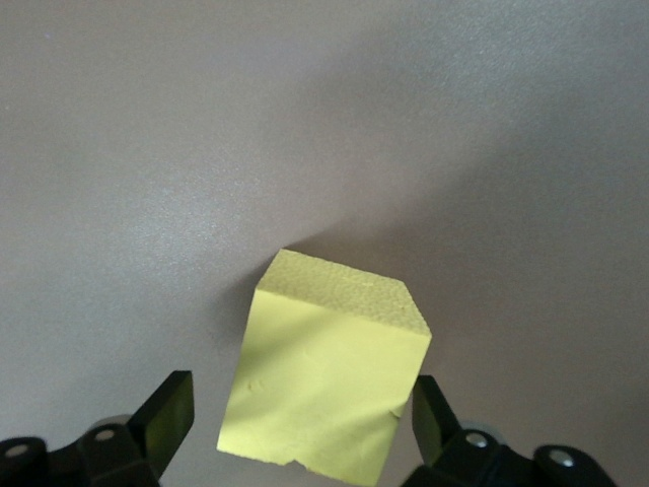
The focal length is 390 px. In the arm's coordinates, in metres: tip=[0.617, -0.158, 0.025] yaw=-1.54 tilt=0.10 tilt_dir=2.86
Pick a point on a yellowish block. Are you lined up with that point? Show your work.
Yellowish block: pixel (325, 390)
Where the gripper would land: (303, 396)
Gap right in the image ≈ 0.011 m
Gap up in the image ≈ 0.021 m
Image right, in the arm's axes = (cos(yaw), sin(yaw)) = (cos(-1.54), sin(-1.54)) = (0.031, -1.000)
Image up, in the arm's axes = (-sin(yaw), cos(yaw)) = (1.000, 0.031)
Move = gap right × image right + gap up × image up = 0.011 × (0.031, -1.000) + 0.021 × (1.000, 0.031) = (0.021, -0.010) m
Target = tip + move = (0.617, -0.158) + (0.021, -0.010) = (0.638, -0.168) m
Distance to move = √(0.021² + (-0.010)²) = 0.023 m
Lined up (within 0.02 m)? 0.023 ≥ 0.02, so no
